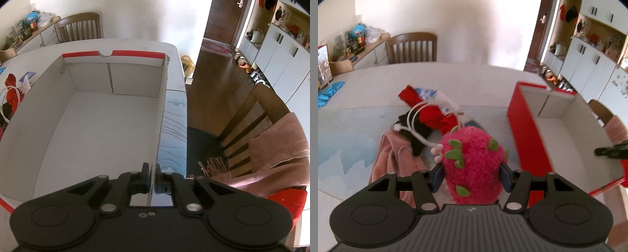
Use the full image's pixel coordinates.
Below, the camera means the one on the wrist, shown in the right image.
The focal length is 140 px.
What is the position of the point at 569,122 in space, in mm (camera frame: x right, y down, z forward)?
(300, -19, 369)

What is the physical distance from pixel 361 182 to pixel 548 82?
2693 millimetres

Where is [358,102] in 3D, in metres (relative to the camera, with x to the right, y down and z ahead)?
(-0.385, -0.090, 0.380)

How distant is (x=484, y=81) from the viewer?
1.632ft

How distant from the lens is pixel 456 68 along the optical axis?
0.552 meters

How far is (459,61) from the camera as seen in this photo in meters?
1.219

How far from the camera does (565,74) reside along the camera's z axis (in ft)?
6.563

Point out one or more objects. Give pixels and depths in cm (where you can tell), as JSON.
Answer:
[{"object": "white cable", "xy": [409, 126]}, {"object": "plush strawberry", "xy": [473, 165], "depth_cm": 12.0}]

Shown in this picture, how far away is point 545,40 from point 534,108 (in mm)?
2918

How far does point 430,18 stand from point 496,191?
4.176ft

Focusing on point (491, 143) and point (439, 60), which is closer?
point (491, 143)

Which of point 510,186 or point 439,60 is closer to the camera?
point 510,186

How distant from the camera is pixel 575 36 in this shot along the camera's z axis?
5.076 ft

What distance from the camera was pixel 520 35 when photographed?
104.1 centimetres

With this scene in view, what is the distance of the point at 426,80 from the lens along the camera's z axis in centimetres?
47.3

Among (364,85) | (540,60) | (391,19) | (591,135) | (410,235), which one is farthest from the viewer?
(540,60)

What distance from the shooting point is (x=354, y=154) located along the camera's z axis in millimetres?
261

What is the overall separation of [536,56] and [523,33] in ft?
6.799
